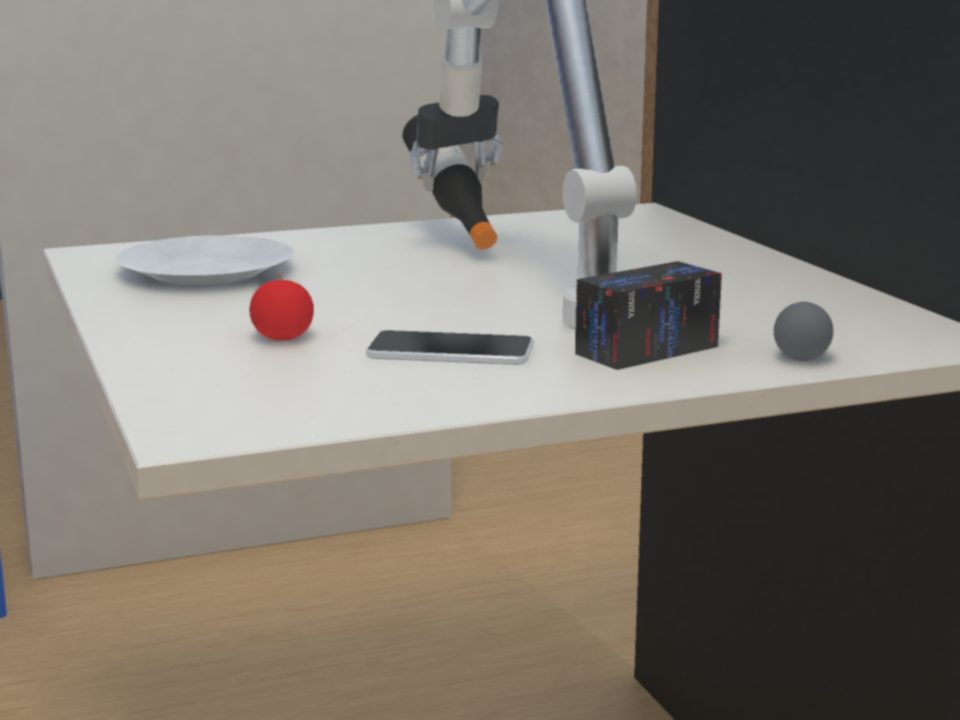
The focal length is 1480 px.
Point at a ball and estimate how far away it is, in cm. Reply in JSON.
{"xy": [803, 331], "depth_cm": 139.2}
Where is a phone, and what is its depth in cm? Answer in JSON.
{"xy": [450, 347], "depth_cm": 143.6}
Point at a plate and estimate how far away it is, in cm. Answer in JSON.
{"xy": [204, 258], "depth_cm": 181.2}
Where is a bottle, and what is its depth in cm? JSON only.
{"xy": [456, 189], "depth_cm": 183.1}
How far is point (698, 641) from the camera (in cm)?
218.9
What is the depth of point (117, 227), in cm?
263.3
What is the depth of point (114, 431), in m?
1.286
